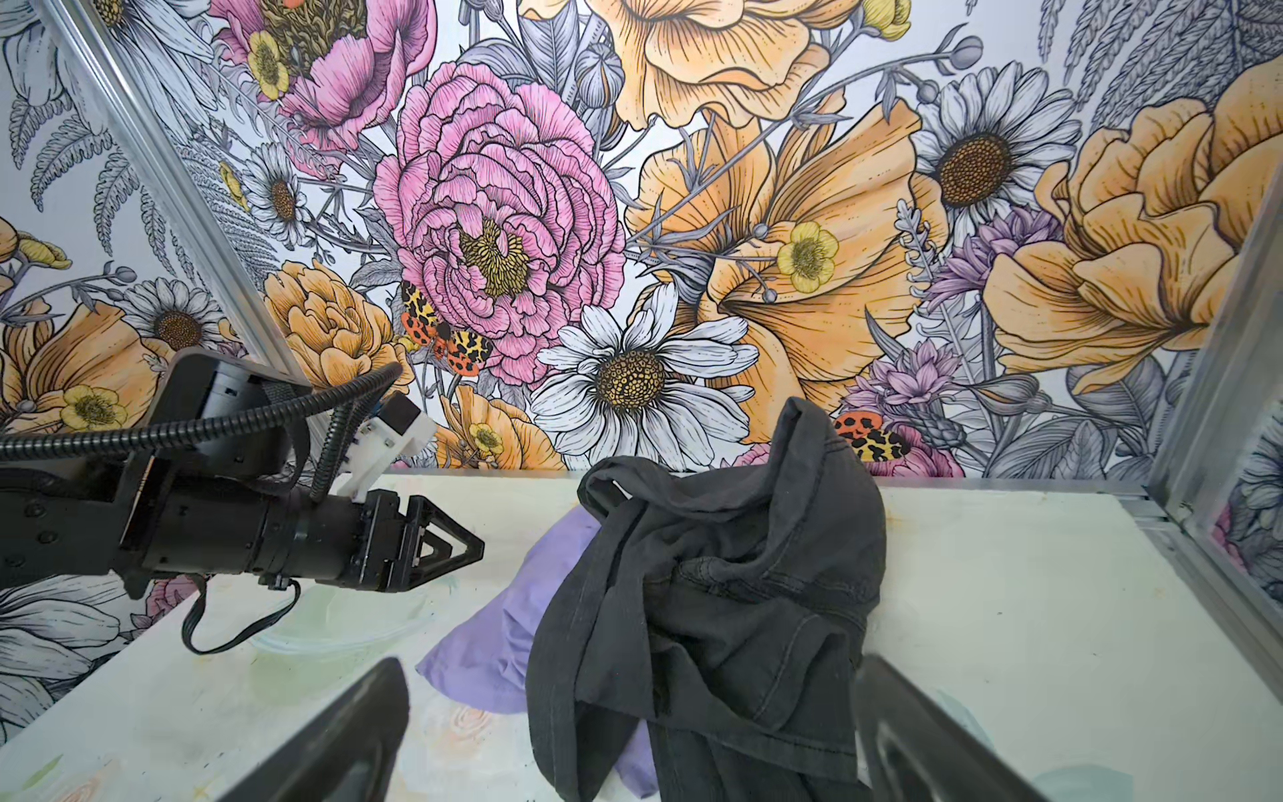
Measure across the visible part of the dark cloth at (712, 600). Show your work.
Actual span ≈ 26.6 cm
Edges: (552, 600), (877, 600)
Apparent span = 877 - 552 = 325 px
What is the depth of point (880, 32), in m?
0.369
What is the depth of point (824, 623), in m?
0.302
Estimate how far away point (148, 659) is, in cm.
55.1
